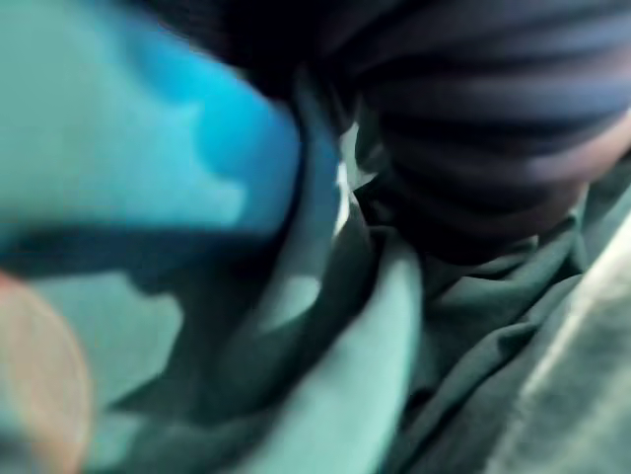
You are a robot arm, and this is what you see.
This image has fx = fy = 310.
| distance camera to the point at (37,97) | 3.3 cm |
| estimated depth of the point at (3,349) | 5.2 cm |
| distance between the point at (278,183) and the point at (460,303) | 5.0 cm |
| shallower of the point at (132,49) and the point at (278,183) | The point at (132,49) |
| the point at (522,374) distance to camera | 6.0 cm |
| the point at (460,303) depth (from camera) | 7.3 cm |
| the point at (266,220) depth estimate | 6.1 cm |
